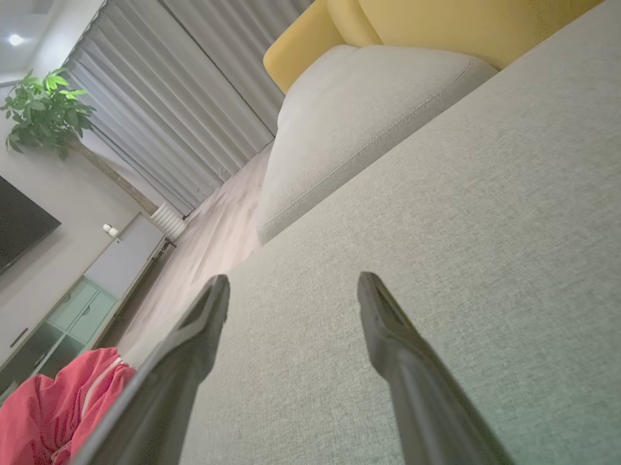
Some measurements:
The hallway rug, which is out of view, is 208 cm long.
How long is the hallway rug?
208 cm

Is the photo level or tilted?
Clearly tilted

Looking at this photo, would you say the spot at <37, 390> is nearer to the camera than the low cabinet at <88, 291>? Write 1 for yes and 0 for no.
1

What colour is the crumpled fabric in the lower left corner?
It is a pinkish red.

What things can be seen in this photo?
Sofa, curtains, plant, low cabinet, dark screen, crumpled fabric, gripper fingers

